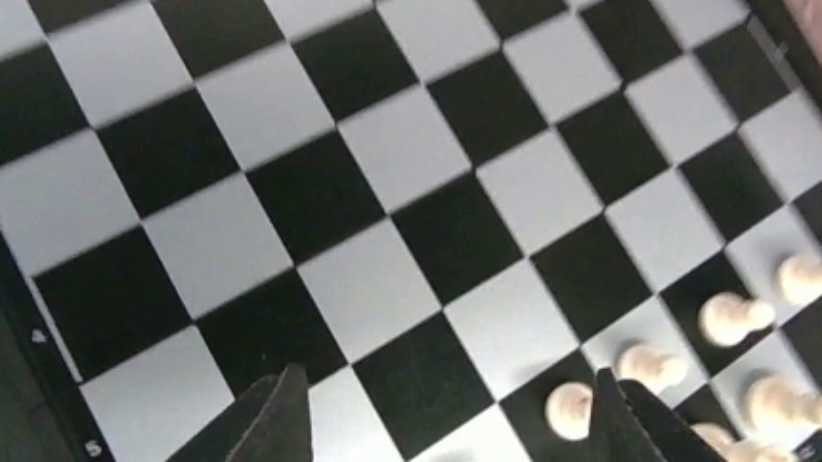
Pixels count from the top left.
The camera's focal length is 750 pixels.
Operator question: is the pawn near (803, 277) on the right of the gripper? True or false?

True

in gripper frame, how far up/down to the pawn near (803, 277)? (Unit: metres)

The gripper should go 0.070 metres down.

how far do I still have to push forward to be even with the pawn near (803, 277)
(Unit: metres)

Close to 0.135 metres.

